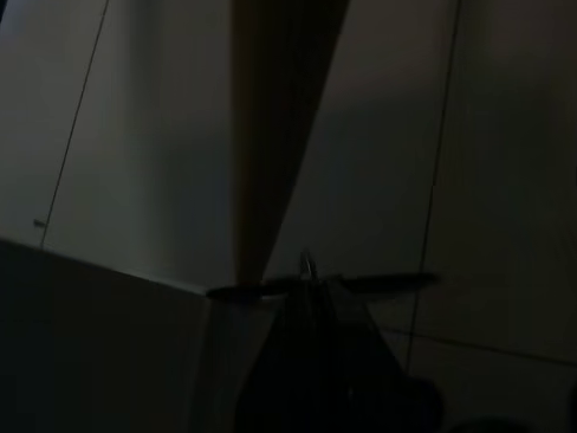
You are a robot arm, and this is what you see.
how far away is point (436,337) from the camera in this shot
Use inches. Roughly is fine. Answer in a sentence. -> Measured from the camera, point (436,337) is 26 inches away.
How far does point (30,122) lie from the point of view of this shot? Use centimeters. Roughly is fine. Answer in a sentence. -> Along the camera's viewing axis, point (30,122) is 84 centimeters out.
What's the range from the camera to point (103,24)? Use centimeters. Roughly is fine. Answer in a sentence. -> Along the camera's viewing axis, point (103,24) is 85 centimeters out.
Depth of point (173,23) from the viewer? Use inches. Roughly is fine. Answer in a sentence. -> The range from the camera to point (173,23) is 33 inches.
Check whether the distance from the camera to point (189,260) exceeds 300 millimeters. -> yes
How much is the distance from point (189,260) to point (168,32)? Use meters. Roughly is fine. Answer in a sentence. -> A string stretched from point (189,260) to point (168,32) would measure 0.40 meters.
